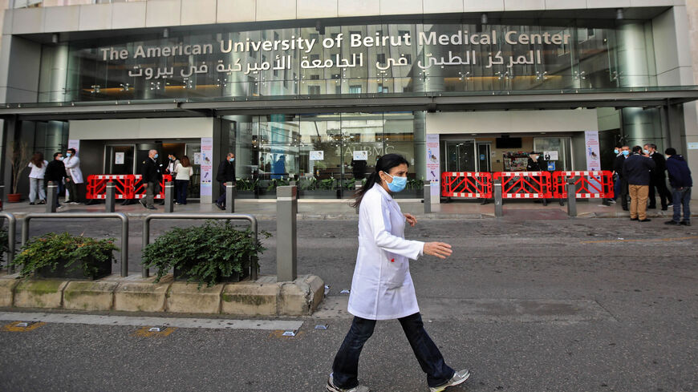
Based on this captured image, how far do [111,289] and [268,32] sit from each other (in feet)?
56.6

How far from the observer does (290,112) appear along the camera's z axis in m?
16.8

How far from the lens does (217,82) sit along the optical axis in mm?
18234

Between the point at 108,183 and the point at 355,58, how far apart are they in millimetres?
11889

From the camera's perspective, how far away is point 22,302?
13.0 feet

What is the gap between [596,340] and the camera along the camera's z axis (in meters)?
3.16

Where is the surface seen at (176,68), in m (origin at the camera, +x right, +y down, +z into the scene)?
(-8.70, -6.42, 18.56)

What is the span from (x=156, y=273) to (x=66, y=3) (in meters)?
22.2

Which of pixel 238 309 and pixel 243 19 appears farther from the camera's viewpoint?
pixel 243 19

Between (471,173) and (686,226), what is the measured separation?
7.38m

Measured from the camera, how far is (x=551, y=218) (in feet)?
36.3

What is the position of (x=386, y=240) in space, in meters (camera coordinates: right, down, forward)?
(0.23, 0.27, 2.26)

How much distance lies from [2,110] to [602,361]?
22.4 meters

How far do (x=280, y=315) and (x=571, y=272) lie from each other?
4236 millimetres

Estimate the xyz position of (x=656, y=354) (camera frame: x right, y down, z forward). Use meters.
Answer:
(2.40, 1.24, 2.88)

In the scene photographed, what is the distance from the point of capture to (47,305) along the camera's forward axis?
3.93m

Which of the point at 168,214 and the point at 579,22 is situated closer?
the point at 168,214

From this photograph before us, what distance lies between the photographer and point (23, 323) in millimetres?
3539

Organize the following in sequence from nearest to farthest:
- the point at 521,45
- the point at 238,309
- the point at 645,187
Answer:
the point at 238,309 < the point at 645,187 < the point at 521,45

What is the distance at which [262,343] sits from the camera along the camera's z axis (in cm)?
314

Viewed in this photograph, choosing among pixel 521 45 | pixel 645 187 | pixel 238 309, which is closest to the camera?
pixel 238 309

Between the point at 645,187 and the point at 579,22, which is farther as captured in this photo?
the point at 579,22

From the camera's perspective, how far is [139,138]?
56.0 feet
